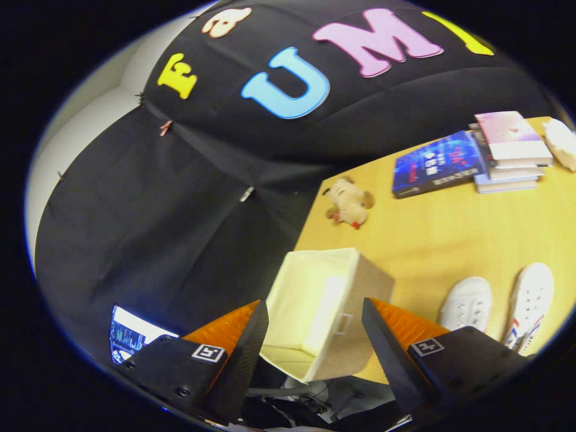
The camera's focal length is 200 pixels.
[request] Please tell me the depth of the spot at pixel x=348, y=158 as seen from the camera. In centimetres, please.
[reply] 82.6 centimetres
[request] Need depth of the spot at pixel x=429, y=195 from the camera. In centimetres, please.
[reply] 40.7 centimetres
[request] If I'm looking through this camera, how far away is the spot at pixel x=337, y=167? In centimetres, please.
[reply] 90.5 centimetres
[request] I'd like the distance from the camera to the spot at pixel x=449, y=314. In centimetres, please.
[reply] 19.7 centimetres
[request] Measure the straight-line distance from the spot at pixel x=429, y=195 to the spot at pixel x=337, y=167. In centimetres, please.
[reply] 55.3 centimetres
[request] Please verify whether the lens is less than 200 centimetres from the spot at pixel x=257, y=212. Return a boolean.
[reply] true
